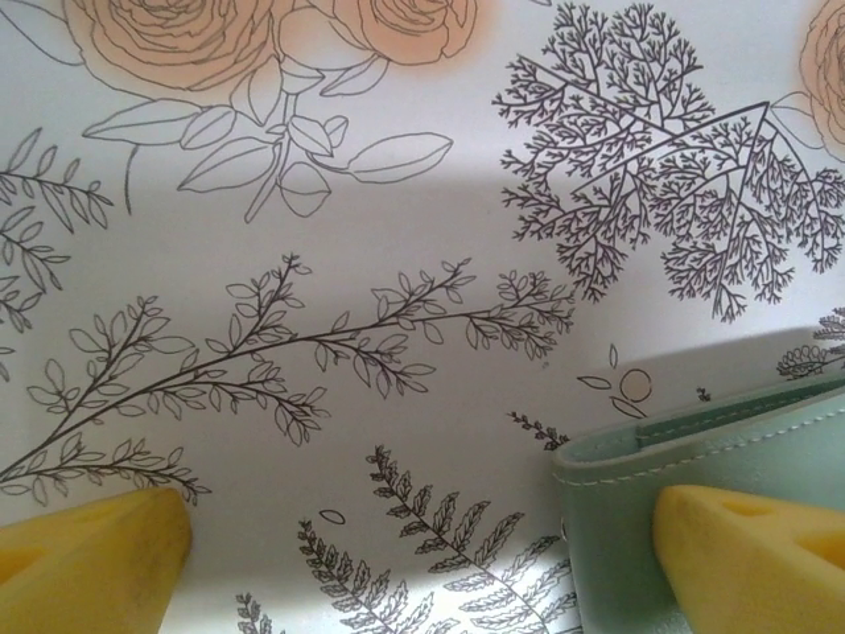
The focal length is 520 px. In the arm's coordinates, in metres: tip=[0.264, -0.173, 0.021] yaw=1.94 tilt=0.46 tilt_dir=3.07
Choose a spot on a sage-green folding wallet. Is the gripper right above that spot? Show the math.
Sage-green folding wallet: pixel (773, 441)
Spot straight below the gripper: (427, 488)
Error right in the picture ≈ 0.063 m
Error up in the picture ≈ 0.010 m
Picture right, in the arm's axes = (cos(yaw), sin(yaw)) = (cos(1.94), sin(1.94)) = (-0.361, 0.933)
Picture up, in the arm's axes = (-sin(yaw), cos(yaw)) = (-0.933, -0.361)
Move = error right × picture right + error up × picture up = 0.063 × (-0.361, 0.933) + 0.010 × (-0.933, -0.361) = (-0.032, 0.055) m
New position = tip + move = (0.264, -0.173) + (-0.032, 0.055) = (0.232, -0.118) m
Distance to move = √((-0.032)² + 0.055²) = 0.064 m
Lined up (within 0.02 m)? 0.064 ≥ 0.02, so no
